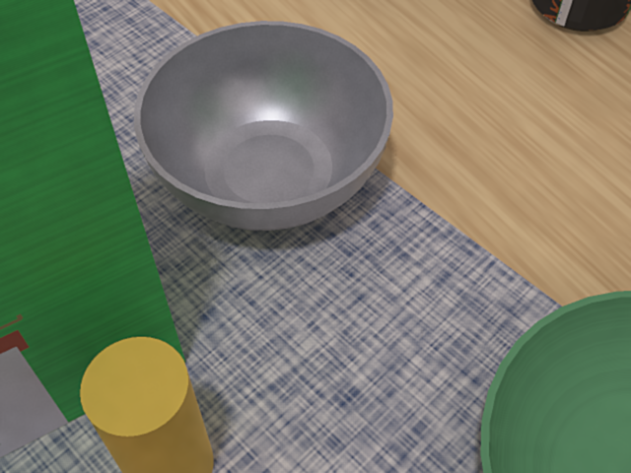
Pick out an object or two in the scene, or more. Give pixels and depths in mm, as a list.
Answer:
- bowl (263,123): 415 mm

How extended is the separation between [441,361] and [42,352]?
6.48 inches

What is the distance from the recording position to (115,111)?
16.81 inches

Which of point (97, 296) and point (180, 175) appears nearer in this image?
point (97, 296)

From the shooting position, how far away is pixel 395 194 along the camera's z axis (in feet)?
1.292

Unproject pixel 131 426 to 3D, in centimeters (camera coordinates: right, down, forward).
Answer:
(-5.7, 5.9, 24.4)

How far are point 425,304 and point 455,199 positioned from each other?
65mm

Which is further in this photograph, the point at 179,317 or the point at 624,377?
the point at 179,317

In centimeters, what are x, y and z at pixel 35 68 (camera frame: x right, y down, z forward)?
(-6.8, -4.1, 19.1)

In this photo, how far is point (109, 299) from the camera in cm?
27.6

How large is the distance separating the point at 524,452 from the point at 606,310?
0.226 ft

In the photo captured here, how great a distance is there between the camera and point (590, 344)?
32.6 cm

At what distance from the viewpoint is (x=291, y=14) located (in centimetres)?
47.7

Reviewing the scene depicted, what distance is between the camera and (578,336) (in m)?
0.324

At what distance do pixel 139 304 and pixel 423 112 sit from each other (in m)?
0.209

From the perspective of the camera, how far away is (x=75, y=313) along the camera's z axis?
272mm

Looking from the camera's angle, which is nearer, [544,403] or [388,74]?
[544,403]

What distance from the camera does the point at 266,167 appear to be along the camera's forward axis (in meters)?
0.399
